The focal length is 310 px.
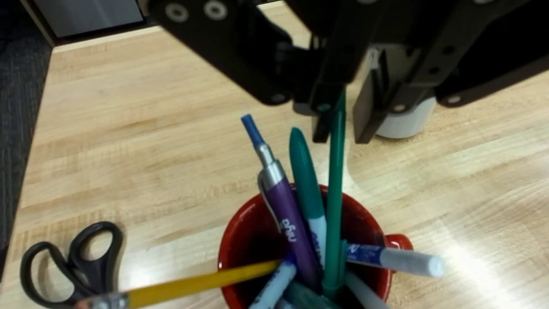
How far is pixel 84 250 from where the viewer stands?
0.295m

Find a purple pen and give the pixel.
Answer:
(291,219)

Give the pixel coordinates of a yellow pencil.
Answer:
(192,283)

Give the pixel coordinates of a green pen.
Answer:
[336,180]

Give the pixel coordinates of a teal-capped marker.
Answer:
(306, 171)

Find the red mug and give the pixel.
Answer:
(252, 232)
